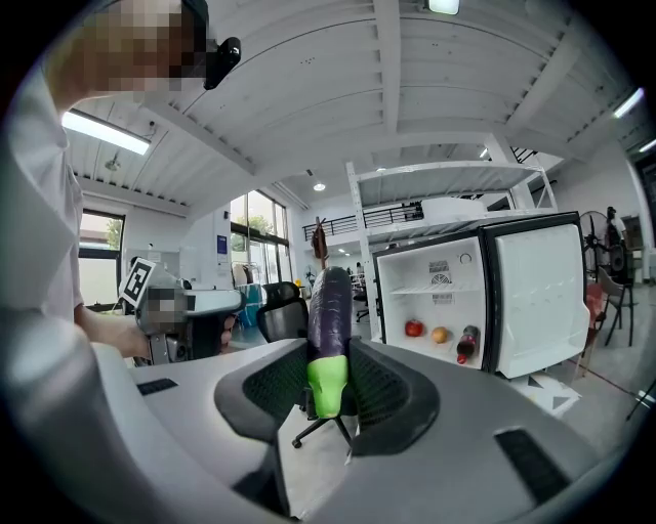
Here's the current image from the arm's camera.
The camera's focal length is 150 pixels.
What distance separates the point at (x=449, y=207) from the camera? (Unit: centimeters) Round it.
The camera is 380 centimeters from the point at (x=449, y=207).
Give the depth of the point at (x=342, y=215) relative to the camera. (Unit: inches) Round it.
It's roughly 260 inches from the lens.
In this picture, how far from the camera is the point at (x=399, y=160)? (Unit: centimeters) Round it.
I'd estimate 413 centimeters.
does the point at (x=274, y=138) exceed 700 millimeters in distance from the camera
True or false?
true
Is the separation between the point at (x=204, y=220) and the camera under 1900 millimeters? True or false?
false
